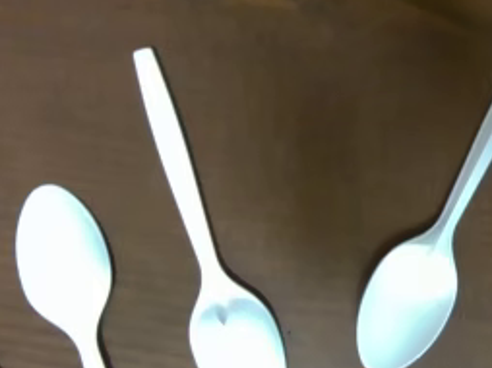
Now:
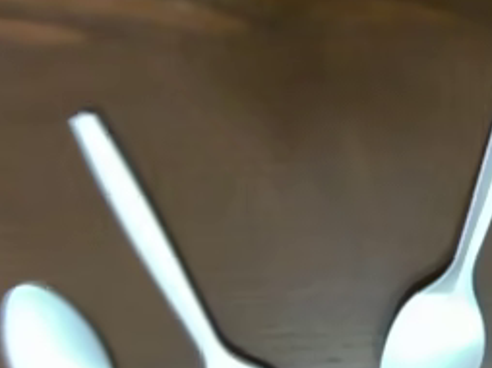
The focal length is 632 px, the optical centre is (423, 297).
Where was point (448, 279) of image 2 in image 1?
[431, 236]
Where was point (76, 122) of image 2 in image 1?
[137, 56]
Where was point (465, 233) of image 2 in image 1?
[450, 200]
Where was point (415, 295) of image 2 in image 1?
[399, 245]
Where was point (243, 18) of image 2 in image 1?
[293, 0]
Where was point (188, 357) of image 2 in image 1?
[188, 275]
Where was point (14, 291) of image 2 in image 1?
[37, 190]
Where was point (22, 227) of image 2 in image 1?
[62, 136]
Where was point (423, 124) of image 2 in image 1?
[427, 107]
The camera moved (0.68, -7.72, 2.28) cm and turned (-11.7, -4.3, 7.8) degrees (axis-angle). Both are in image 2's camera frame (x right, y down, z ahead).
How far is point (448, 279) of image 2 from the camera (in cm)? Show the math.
In image 1: (431, 236)
Lens distortion: small
Without the rotation = (431, 236) rotated by (11.7, 4.3, -7.8) degrees = (462, 97)
Parallax in y = 97 - 279 = -182 px
Pixels from centre = 97 - 297 = -200 px
Depth = (focal length * move down - pixels from centre * move ahead) / parallax = (632 * (-7.72) - (-200) * 2.28) / (-182) = (-4879.04 - (-456)) / (-182) = -4423.04 / (-182) = 24.3 cm
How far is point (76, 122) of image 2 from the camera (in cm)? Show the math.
In image 1: (137, 56)
Lens distortion: small
Without the rotation = (137, 56) rotated by (11.7, 4.3, -7.8) degrees = (127, -52)
Parallax in y = -52 - 122 = -174 px
Pixels from centre = -52 - 297 = -349 px
Depth = (focal length * move down - pixels from centre * move ahead) / parallax = (632 * (-7.72) - (-349) * 2.28) / (-174) = (-4879.04 - (-795.72)) / (-174) = -4083.32 / (-174) = 23.5 cm
